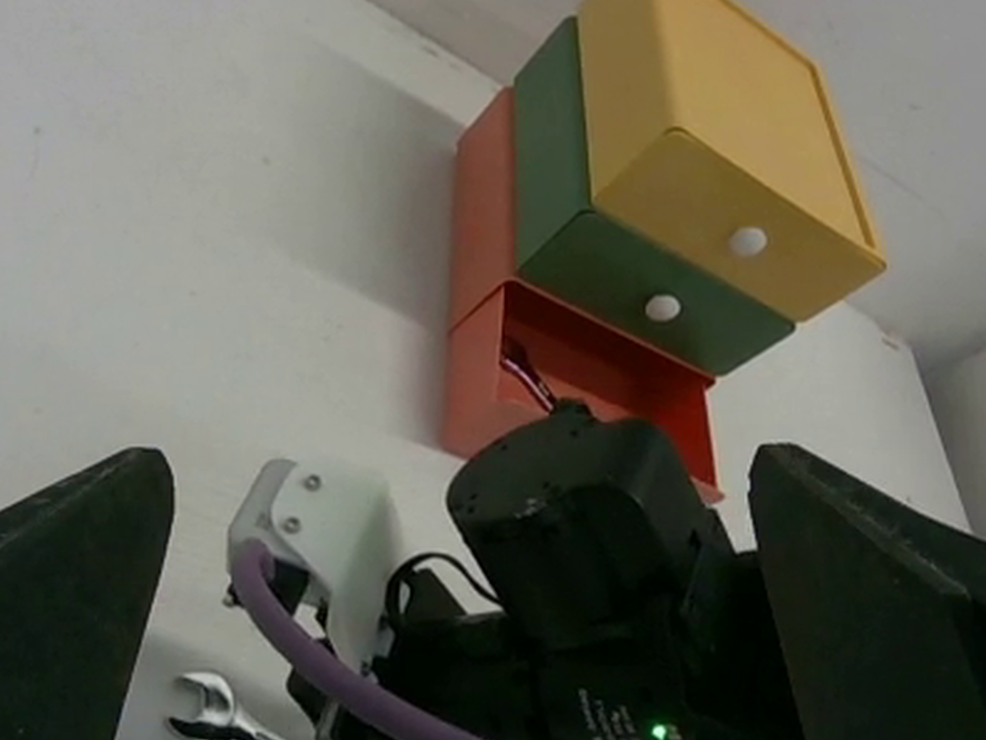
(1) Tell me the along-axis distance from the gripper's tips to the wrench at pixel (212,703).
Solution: around 7.1 centimetres
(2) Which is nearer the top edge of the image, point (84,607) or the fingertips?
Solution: the fingertips
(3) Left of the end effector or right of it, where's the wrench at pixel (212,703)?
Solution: left
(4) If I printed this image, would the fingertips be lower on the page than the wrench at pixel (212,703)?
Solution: no
